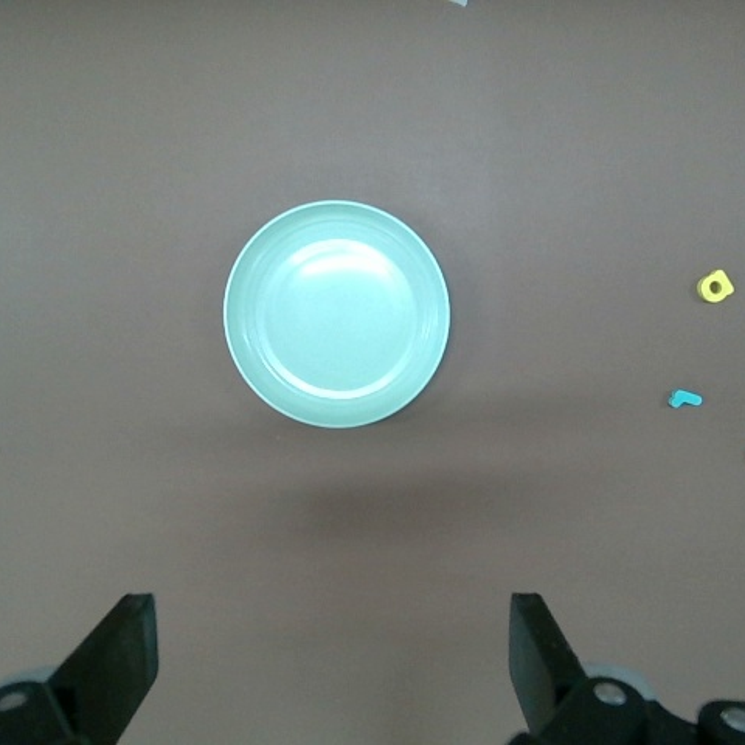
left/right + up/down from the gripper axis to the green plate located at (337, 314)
Left: 0.022m / up: 0.087m
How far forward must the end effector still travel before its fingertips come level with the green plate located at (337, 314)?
Approx. 0.390m
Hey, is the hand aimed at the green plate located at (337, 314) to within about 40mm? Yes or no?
No
